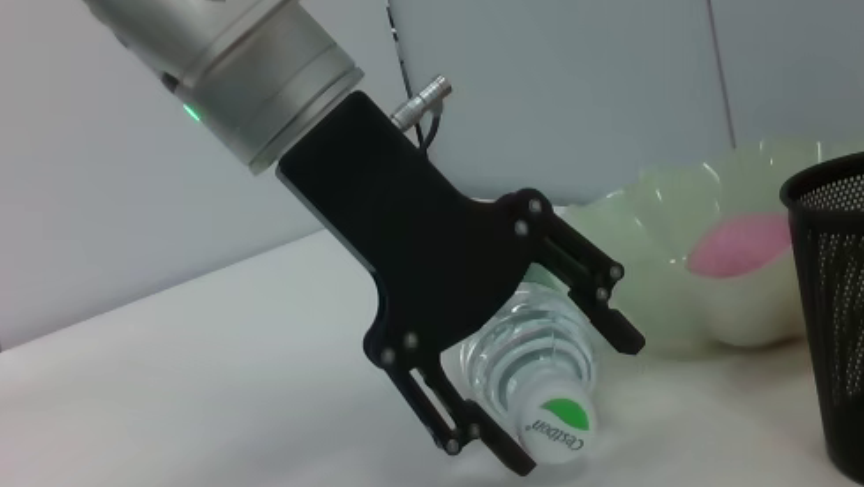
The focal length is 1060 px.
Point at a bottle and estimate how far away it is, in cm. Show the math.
Position in the image: (529, 360)
Edge pixels: (501, 420), (592, 329)
Size in pixels = sqrt((592 - 501)^2 + (420 - 329)^2) = 129 px
True size ≈ 5.2 cm
Distance from the camera = focal length * true size / size in pixels = 1060 * 5.2 / 129 = 42.7 cm
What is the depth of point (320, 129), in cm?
37.2
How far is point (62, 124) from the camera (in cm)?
82.6
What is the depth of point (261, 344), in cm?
68.2
